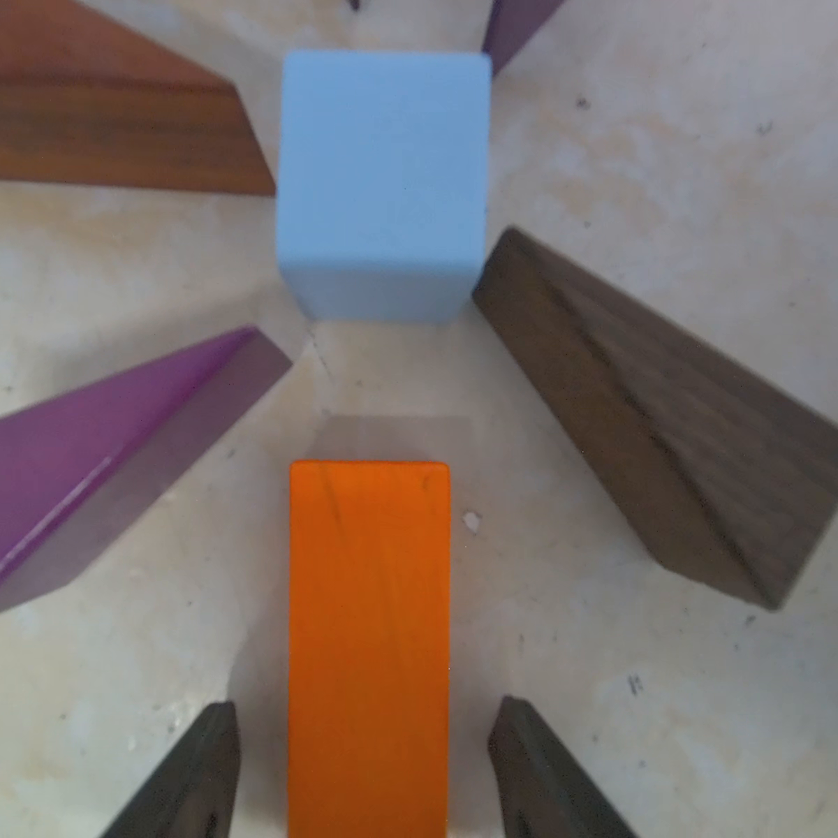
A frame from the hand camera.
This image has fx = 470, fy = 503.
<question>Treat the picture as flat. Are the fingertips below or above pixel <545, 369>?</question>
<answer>In the picture, the fingertips are below pixel <545, 369>.</answer>
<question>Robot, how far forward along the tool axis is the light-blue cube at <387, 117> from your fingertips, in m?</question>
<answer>I'd say 0.021 meters.</answer>
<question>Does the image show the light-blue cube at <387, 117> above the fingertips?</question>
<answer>Yes.</answer>
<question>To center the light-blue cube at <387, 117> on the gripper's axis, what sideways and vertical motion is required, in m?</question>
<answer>It's 0.002 meters right and 0.097 meters up in the gripper's frame.</answer>
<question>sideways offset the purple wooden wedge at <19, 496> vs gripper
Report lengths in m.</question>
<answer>Estimate: 0.054 meters left.</answer>
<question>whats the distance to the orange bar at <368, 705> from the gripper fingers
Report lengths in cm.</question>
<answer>roughly 2.1 centimeters</answer>
